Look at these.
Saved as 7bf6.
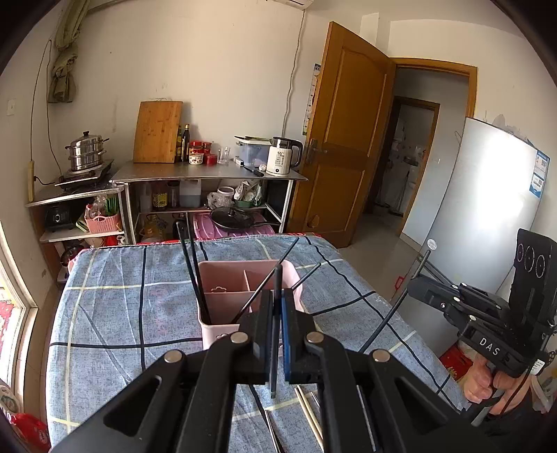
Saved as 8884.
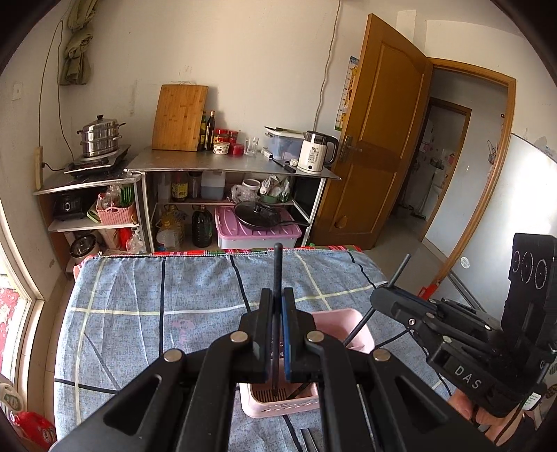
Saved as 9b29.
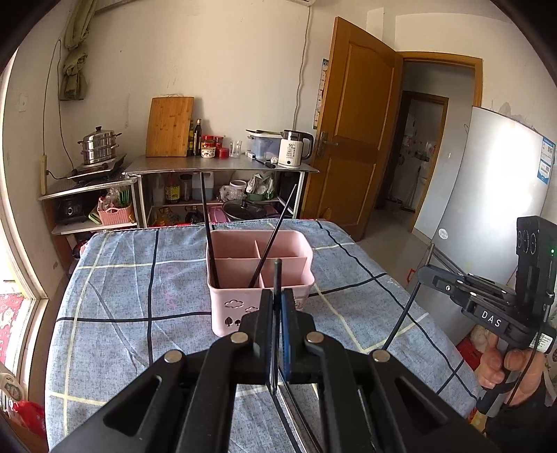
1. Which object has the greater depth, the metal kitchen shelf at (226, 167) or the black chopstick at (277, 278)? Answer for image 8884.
The farther one is the metal kitchen shelf.
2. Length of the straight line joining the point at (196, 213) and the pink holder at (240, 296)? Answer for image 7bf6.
About 1329 mm.
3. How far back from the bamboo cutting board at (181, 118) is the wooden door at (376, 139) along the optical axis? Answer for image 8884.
The wooden door at (376, 139) is farther by 190 mm.
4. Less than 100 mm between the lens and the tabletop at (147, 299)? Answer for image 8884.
no
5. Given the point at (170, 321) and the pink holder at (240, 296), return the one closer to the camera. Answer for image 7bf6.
It's the pink holder at (240, 296).
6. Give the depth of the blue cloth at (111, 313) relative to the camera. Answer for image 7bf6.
307 mm from the camera.
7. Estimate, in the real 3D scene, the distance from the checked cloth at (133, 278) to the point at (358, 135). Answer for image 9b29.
It's about 1656 mm.
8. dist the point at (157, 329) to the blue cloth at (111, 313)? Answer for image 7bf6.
Close to 109 mm.
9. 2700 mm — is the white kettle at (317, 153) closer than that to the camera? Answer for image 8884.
yes
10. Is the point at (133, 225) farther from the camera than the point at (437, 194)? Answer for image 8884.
no
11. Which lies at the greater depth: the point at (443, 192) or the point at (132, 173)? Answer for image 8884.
Looks like the point at (443, 192).
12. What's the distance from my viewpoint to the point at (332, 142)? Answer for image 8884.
Around 1101 mm.
